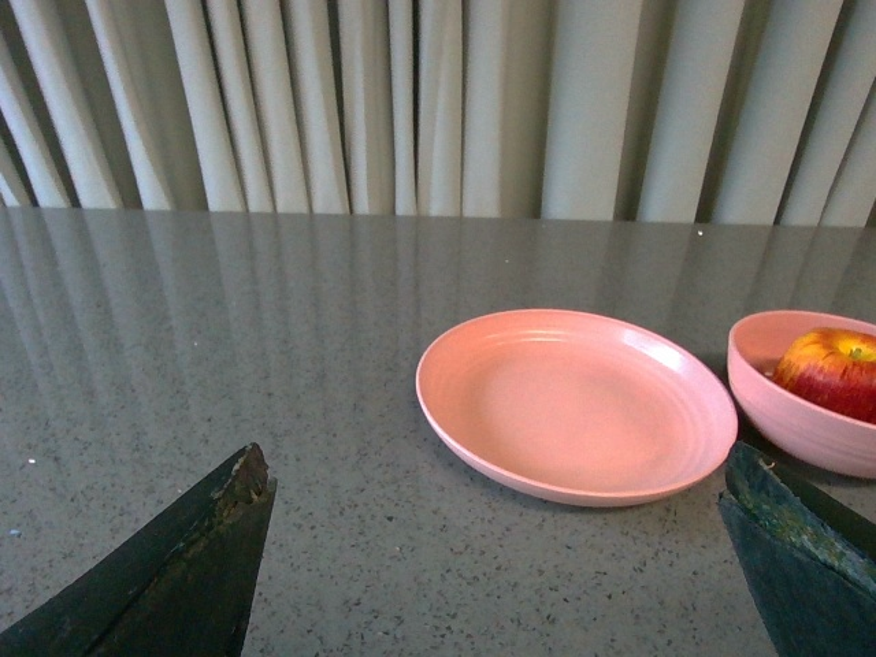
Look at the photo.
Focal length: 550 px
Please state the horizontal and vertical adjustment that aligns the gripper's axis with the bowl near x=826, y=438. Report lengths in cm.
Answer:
Right 19.3 centimetres, down 11.7 centimetres.
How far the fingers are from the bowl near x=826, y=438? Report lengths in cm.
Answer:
About 26.5 centimetres.
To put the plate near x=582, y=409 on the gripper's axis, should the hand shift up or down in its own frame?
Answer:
Down.
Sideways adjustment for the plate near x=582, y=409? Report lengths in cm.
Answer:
Right 8.6 centimetres.
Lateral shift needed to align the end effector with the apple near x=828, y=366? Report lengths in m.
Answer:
Right 0.214 metres.
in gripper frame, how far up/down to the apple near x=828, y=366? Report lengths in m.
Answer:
Down 0.100 metres.
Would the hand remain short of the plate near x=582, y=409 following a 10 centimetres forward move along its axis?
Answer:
Yes.
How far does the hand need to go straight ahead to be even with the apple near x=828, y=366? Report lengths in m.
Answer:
About 0.181 metres.
